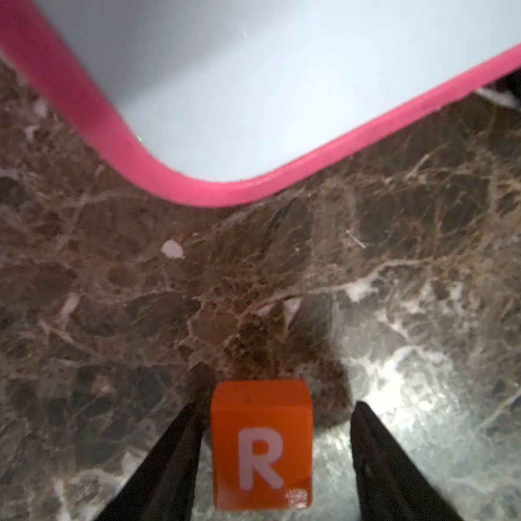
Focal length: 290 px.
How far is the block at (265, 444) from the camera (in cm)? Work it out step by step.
Physical size ~ 2.8 cm
Edges: (212, 446), (312, 443)
Size in the image = sqrt((312 - 212)**2 + (446 - 443)**2) = 100 px
Distance from the camera = focal length * physical size / size in the image = 290 * 2.8 / 100 = 8.1 cm
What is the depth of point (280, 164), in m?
0.063
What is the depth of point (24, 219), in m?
0.090
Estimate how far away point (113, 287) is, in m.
0.093
